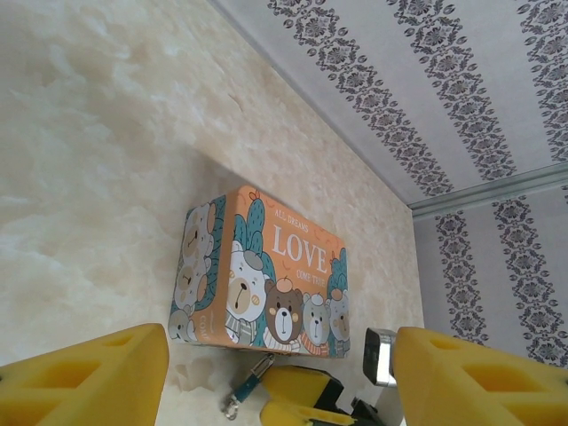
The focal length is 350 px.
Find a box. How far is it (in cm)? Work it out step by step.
Location: (261, 280)
Opposite edges: (257, 349), (273, 200)
Size in pixels = √((273 - 257)² + (349 - 200)²) = 150 px
Actual size ≈ 12.7 cm
Depth = focal length × actual size / size in pixels = 350 × 12.7 / 150 = 29.6 cm
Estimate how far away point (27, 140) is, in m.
0.240
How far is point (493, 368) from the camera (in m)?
0.071
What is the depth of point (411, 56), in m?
0.547
